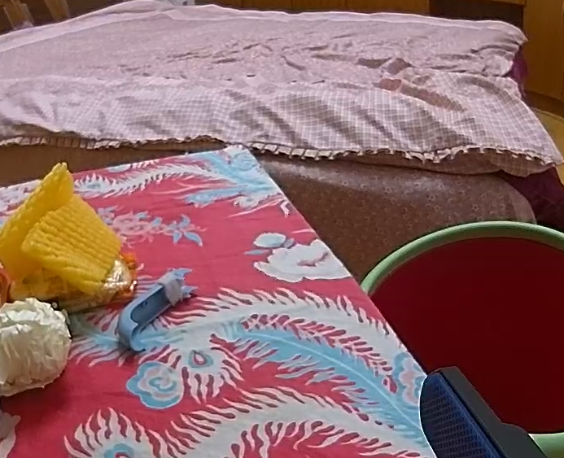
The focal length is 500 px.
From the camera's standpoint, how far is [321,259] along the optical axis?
0.381 metres

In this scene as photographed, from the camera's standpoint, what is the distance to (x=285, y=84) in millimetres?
1012

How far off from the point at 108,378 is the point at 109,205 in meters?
0.240

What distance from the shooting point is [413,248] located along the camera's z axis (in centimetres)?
43.1

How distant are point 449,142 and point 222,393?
0.599m

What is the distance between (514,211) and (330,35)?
114.6 cm

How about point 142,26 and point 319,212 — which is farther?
point 142,26

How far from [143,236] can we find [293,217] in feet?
0.431

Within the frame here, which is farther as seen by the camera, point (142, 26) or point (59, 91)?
point (142, 26)

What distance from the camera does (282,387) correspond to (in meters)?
0.271

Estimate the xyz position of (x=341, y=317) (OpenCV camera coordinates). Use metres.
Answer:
(0.039, 0.057, 0.321)

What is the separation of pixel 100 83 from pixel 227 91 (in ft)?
1.346

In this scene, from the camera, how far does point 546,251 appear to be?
0.414 meters

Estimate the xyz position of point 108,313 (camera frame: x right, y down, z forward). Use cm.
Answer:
(-11.8, 5.9, 32.9)

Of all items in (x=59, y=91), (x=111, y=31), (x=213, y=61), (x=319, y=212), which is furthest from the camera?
(x=111, y=31)

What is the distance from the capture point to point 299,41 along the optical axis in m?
1.587

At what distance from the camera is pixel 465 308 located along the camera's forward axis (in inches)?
18.10

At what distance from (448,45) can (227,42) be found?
29.55 inches

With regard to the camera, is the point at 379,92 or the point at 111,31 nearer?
the point at 379,92

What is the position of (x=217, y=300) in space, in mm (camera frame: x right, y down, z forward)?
(-44, 49, 342)

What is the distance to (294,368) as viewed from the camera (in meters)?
0.283

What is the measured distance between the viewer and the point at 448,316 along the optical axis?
0.463 metres

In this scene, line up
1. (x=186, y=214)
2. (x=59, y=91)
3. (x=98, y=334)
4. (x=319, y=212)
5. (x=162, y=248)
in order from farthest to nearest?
(x=59, y=91) > (x=319, y=212) > (x=186, y=214) > (x=162, y=248) > (x=98, y=334)
